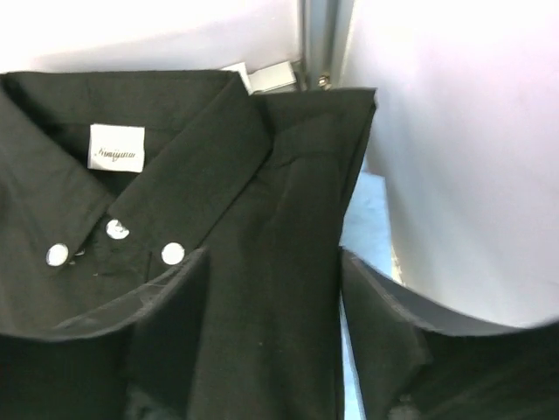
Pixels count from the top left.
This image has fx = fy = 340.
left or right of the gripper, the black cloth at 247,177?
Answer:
left
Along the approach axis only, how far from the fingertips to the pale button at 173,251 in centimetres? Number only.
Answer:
1.8
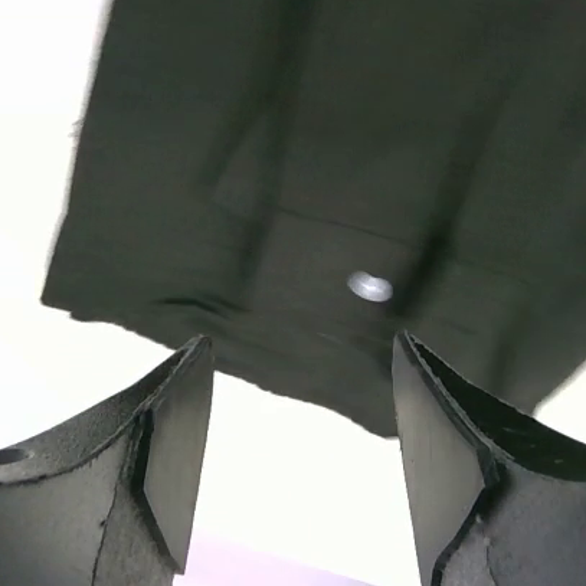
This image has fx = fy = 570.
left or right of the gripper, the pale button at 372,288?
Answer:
right
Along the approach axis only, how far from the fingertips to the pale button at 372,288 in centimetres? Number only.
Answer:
7.8
